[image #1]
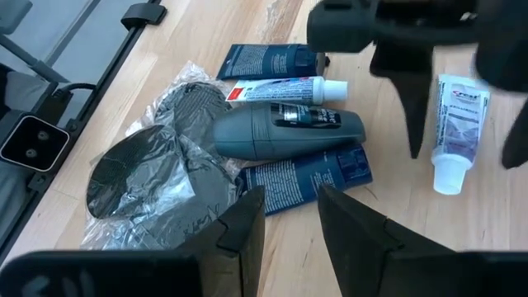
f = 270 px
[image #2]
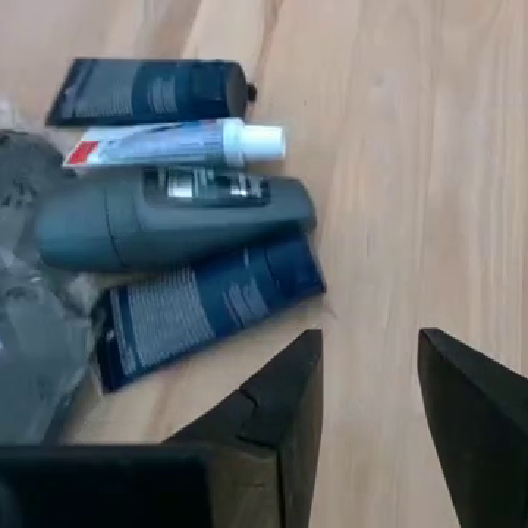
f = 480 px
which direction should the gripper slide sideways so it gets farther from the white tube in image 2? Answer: Right.
